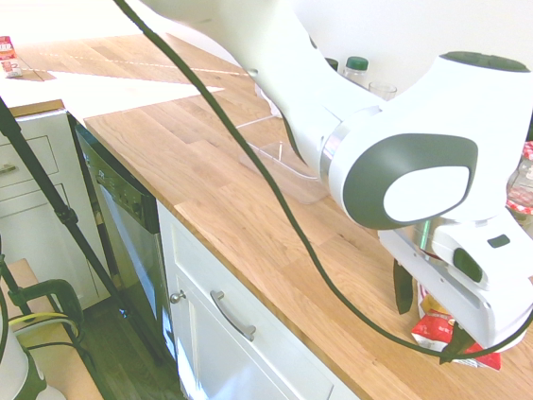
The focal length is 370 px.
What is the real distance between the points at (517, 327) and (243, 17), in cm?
34.7
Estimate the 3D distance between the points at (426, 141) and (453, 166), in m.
0.027
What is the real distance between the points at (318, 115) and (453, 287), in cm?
22.3
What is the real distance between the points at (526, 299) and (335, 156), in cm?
21.4
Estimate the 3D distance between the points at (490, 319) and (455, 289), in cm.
4.6
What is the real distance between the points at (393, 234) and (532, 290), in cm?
16.2
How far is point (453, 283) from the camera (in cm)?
37.7
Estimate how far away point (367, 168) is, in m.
0.266
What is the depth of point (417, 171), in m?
0.259
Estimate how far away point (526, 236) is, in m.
0.333
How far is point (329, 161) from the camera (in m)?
0.303
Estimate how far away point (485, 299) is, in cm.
33.7
